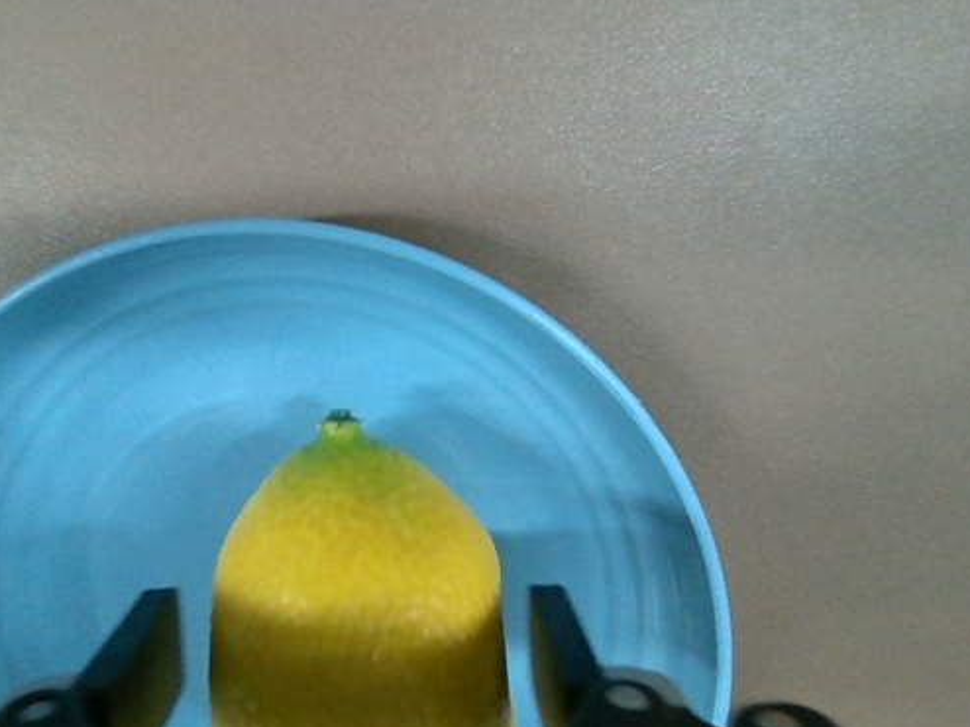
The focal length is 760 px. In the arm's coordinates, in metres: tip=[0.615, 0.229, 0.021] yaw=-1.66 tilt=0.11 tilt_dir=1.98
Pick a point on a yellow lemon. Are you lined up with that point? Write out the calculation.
Yellow lemon: at (360, 547)
Spot straight below the gripper: (355, 610)
Error right in the image ≈ 0.005 m
Error up in the image ≈ 0.026 m
Image right, in the arm's axes = (cos(yaw), sin(yaw)) = (cos(-1.66), sin(-1.66)) = (-0.089, -0.996)
Image up, in the arm's axes = (-sin(yaw), cos(yaw)) = (0.996, -0.089)
Move = error right × image right + error up × image up = 0.005 × (-0.089, -0.996) + 0.026 × (0.996, -0.089) = (0.025, -0.007) m
New position = tip + move = (0.615, 0.229) + (0.025, -0.007) = (0.640, 0.222) m
Length of the move = √(0.025² + (-0.007)²) = 0.026 m
Lined up (within 0.02 m)? 0.026 ≥ 0.02, so no
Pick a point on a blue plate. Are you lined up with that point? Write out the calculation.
Blue plate: at (67, 429)
Spot straight below the gripper: (355, 610)
Error right in the image ≈ -0.073 m
Error up in the image ≈ 0.033 m
Image right, in the arm's axes = (cos(yaw), sin(yaw)) = (cos(-1.66), sin(-1.66)) = (-0.089, -0.996)
Image up, in the arm's axes = (-sin(yaw), cos(yaw)) = (0.996, -0.089)
Move = error right × image right + error up × image up = -0.073 × (-0.089, -0.996) + 0.033 × (0.996, -0.089) = (0.039, 0.070) m
New position = tip + move = (0.615, 0.229) + (0.039, 0.070) = (0.654, 0.299) m
Length of the move = √(0.039² + 0.070²) = 0.080 m
Lined up (within 0.02 m)? 0.080 ≥ 0.02, so no
